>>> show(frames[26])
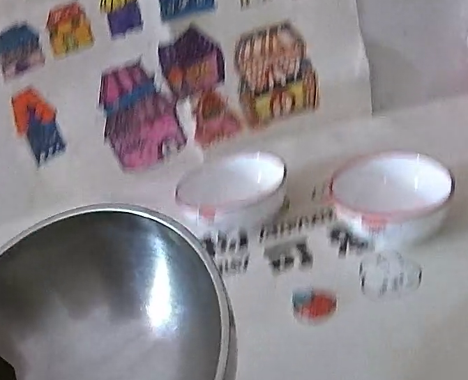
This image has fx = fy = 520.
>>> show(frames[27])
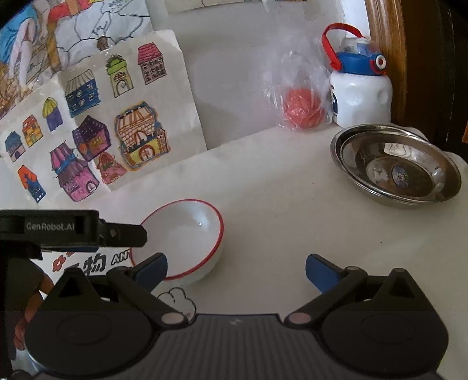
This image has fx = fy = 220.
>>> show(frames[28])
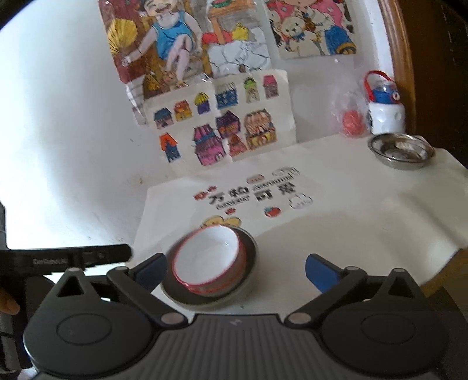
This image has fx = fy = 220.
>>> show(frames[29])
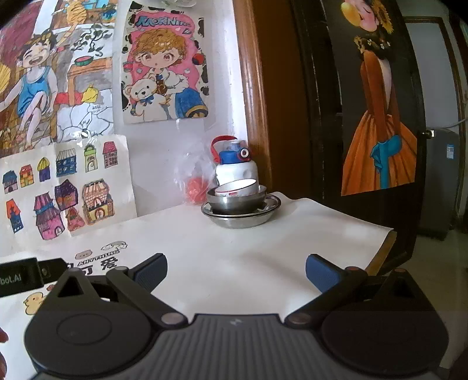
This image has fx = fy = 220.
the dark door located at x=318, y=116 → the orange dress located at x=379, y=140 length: 13.7 inches
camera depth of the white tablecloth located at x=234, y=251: 12.9 inches
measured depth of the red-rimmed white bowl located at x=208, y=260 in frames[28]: 9.9 inches
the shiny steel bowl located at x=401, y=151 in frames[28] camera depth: 15.2 inches
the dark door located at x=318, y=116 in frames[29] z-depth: 26.6 inches
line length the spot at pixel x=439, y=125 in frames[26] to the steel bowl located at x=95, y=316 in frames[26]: 16.8 inches
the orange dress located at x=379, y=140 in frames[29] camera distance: 30.1 inches
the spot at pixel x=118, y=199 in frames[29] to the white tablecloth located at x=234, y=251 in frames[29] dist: 13.5 inches
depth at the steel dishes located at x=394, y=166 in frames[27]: 8.4 inches
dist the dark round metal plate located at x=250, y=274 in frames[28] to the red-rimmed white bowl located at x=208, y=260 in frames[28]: 2.3 inches
